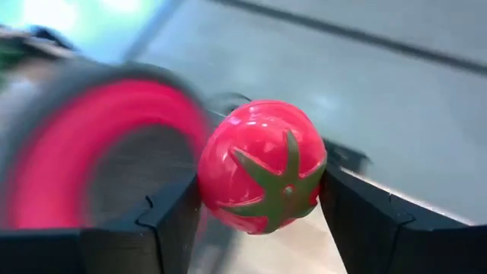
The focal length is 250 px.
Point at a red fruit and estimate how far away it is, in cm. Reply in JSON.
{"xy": [261, 168], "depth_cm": 8.5}
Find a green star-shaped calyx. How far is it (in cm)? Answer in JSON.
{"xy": [283, 205], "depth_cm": 9.0}
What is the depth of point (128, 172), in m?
0.257
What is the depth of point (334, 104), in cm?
44.5
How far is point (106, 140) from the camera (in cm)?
25.9
